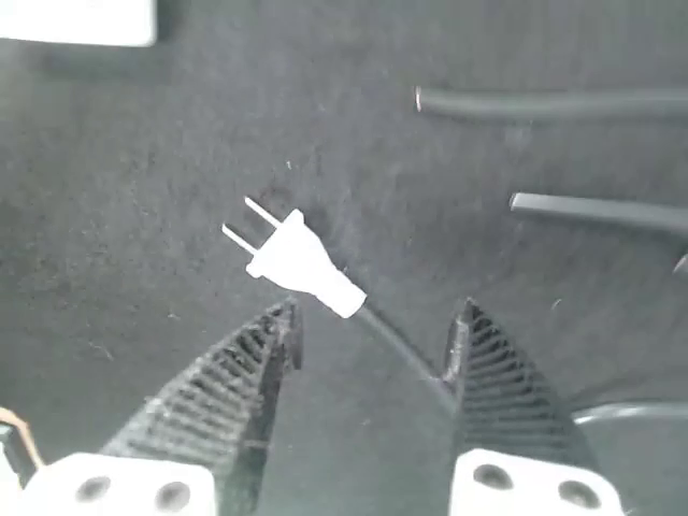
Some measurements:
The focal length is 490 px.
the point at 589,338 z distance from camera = 16.5 centimetres
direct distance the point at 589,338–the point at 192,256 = 13.8 centimetres
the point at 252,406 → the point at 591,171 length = 12.3 centimetres
